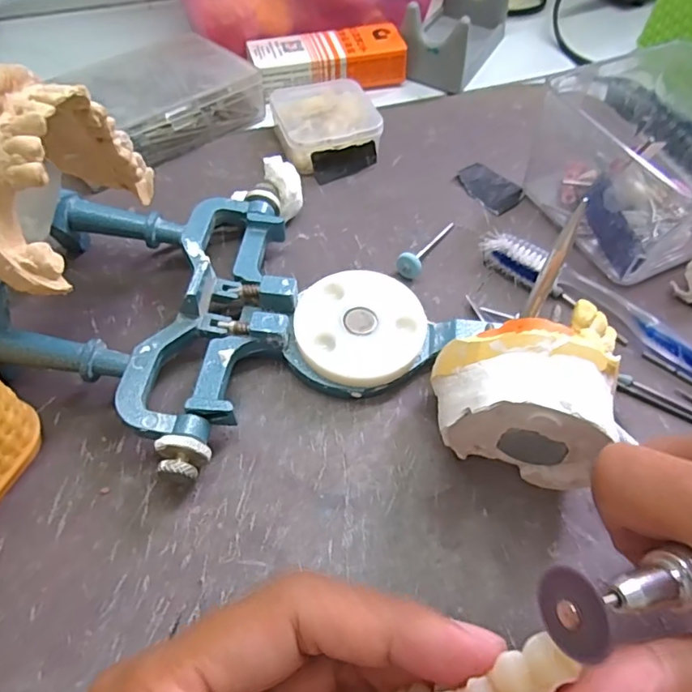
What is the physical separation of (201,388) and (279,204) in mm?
106

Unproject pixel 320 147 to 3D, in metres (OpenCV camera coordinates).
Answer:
(-0.014, -0.109, 0.285)

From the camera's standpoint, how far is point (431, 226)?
0.27m

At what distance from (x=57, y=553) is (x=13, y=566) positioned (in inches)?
0.55

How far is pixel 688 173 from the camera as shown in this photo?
30.1 cm

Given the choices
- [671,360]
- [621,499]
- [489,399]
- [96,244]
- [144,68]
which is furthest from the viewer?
[144,68]

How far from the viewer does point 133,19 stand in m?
0.40

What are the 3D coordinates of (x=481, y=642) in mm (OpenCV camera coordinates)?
(28, 62, 108)

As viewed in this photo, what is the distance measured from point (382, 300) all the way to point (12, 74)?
0.15 metres

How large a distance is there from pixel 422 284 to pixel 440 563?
0.417 ft

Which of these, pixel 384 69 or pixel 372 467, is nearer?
pixel 372 467

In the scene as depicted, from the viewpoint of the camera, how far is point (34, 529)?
181 millimetres

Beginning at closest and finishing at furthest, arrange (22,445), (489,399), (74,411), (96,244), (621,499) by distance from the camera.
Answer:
1. (621,499)
2. (489,399)
3. (22,445)
4. (74,411)
5. (96,244)

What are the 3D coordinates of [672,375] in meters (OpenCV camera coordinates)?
(0.143, 0.013, 0.228)

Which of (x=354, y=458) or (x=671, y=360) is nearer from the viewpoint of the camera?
(x=354, y=458)

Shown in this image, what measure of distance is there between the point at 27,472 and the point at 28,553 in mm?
29

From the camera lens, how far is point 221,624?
0.372 feet

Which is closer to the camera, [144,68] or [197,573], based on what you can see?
[197,573]

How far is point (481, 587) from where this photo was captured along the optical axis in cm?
17.8

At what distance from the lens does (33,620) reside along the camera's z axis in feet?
0.55

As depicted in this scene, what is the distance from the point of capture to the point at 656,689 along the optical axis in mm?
105

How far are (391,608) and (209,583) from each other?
0.284 ft

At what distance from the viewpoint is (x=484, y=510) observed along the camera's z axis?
0.19 meters
